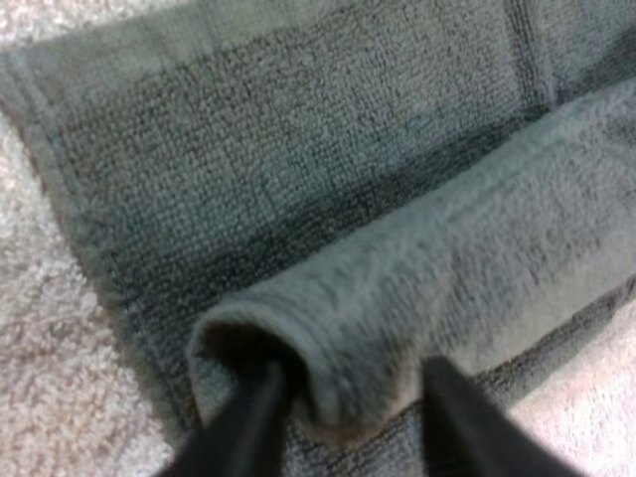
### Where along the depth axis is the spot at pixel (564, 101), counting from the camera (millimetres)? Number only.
210

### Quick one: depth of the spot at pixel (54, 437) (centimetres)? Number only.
12.2

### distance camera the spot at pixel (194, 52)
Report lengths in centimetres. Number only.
13.2

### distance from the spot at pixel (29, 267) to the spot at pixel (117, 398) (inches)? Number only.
1.3

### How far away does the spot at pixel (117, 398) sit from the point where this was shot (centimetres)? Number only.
12.9

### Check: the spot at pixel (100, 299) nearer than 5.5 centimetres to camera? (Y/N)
N

